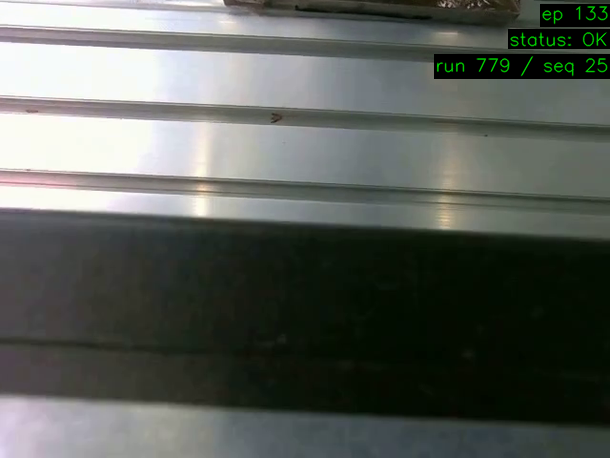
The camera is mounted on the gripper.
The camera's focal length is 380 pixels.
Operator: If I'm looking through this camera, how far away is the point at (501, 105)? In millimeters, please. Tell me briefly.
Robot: Its depth is about 202 mm.
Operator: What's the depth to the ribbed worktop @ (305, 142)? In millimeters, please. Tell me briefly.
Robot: Roughly 202 mm.
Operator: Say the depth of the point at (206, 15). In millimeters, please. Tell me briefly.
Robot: Looks like 207 mm.
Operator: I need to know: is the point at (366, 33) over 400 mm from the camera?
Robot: nope
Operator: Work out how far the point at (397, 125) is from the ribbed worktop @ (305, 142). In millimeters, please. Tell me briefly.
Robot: I'd say 51 mm.
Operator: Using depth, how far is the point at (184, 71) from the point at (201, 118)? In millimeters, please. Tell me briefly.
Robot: The distance is about 28 mm.
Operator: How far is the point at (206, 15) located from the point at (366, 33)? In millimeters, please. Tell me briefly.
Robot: Roughly 89 mm.
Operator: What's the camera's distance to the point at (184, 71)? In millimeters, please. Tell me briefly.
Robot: That's 205 mm.
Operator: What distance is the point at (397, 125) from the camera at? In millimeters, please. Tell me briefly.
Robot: About 204 mm.
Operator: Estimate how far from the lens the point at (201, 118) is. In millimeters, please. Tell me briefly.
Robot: I'd say 205 mm.
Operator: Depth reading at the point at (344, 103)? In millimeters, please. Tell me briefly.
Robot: Roughly 204 mm from the viewpoint.
